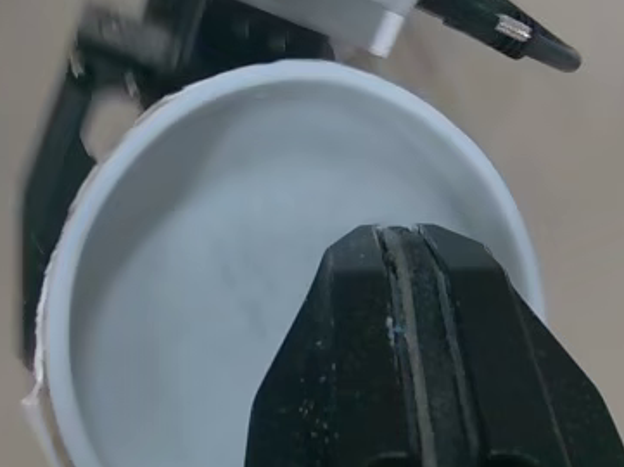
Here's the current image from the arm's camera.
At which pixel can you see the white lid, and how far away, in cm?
<201, 341>, 9.8 centimetres
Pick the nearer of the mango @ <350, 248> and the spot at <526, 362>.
I don't see the mango anywhere in the frame.
